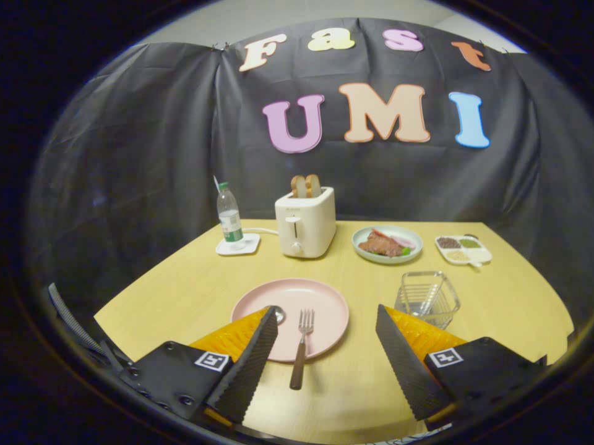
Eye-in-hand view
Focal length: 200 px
Is the distance from the camera to pixel (442, 153) greater than the distance to pixel (178, 121)?
=> no
Is the distance from the camera to pixel (414, 177) greater than the distance to pixel (242, 169)?
=> no
Say the depth of pixel (309, 95). [cm] Roughly is fine. Don't use digits.
=> seventy-six centimetres
